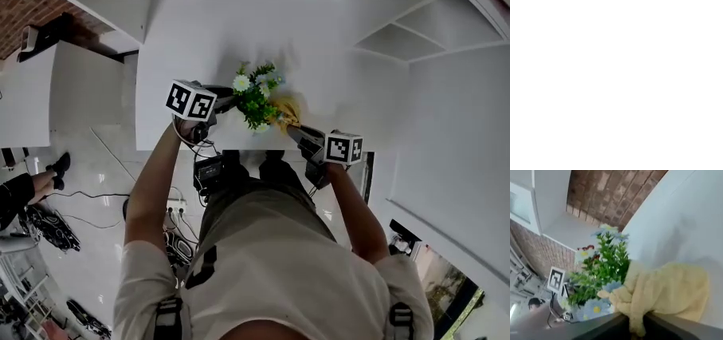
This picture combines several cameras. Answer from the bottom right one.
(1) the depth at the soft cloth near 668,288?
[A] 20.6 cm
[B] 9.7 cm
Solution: B
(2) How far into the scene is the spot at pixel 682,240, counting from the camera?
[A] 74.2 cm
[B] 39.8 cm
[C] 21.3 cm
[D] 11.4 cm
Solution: C
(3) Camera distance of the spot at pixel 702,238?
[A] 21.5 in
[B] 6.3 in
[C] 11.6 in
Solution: B
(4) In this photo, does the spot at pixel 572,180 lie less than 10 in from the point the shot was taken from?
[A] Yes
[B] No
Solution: B
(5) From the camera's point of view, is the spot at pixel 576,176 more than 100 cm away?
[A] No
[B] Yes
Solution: A
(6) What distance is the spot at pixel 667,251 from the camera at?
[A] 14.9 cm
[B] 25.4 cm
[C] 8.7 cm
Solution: B
